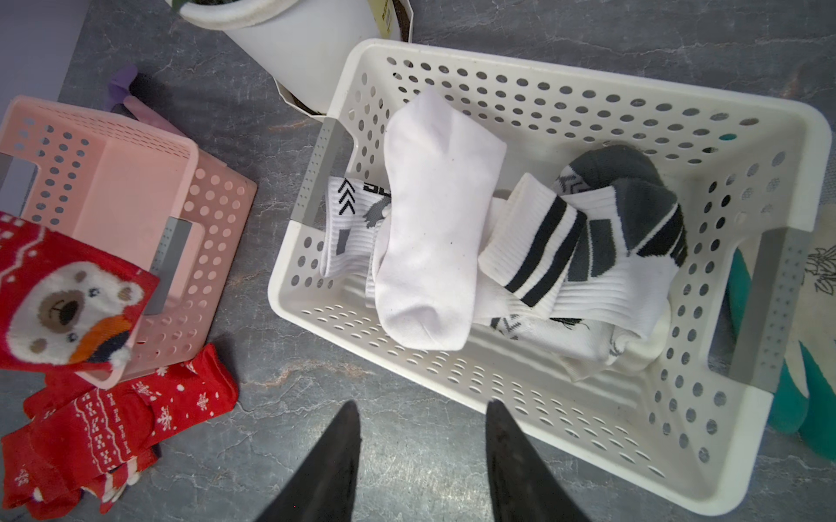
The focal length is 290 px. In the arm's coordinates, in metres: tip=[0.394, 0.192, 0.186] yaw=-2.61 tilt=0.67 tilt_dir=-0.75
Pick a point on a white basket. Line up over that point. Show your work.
White basket: at (588, 451)
Where the gripper would land: (463, 353)
Error right in the picture ≈ 0.071 m
Error up in the picture ≈ -0.037 m
Picture right, in the arm's axes = (cos(yaw), sin(yaw)) = (cos(-2.61), sin(-2.61)) = (-0.862, -0.507)
Picture up, in the arm's axes = (-sin(yaw), cos(yaw)) = (0.507, -0.862)
Move = error right × picture right + error up × picture up = 0.071 × (-0.862, -0.507) + (-0.037) × (0.507, -0.862) = (-0.080, -0.004) m
Goal = tip + move = (0.394, 0.192) + (-0.080, -0.004) = (0.314, 0.188) m
Distance to move = √((-0.080)² + (-0.004)²) = 0.080 m
Lined up before moving (within 0.02 m)? 0.080 ≥ 0.02, so no
